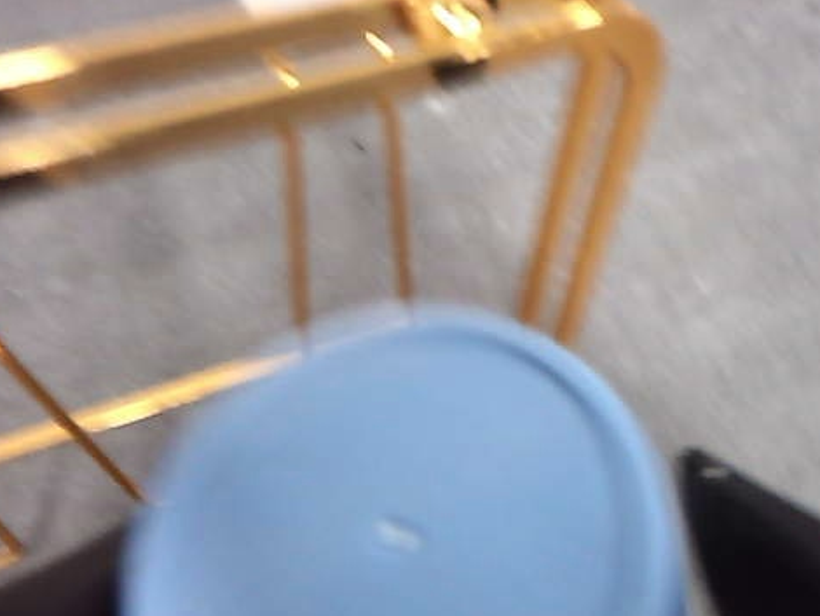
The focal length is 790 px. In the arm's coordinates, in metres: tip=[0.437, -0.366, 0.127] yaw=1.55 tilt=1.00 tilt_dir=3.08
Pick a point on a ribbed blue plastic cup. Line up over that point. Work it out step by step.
Ribbed blue plastic cup: pixel (414, 536)
Where the gripper would land: (467, 478)
Gap right in the image ≈ -0.007 m
Gap up in the image ≈ -0.026 m
Image right, in the arm's axes = (cos(yaw), sin(yaw)) = (cos(1.55), sin(1.55)) = (0.021, 1.000)
Image up, in the arm's axes = (-sin(yaw), cos(yaw)) = (-1.000, 0.021)
Move = gap right × image right + gap up × image up = -0.007 × (0.021, 1.000) + (-0.026) × (-1.000, 0.021) = (0.026, -0.008) m
Goal = tip + move = (0.437, -0.366) + (0.026, -0.008) = (0.463, -0.374) m
Length of the move = √(0.026² + (-0.008)²) = 0.027 m
Already lined up (within 0.02 m)? 0.027 ≥ 0.02, so no
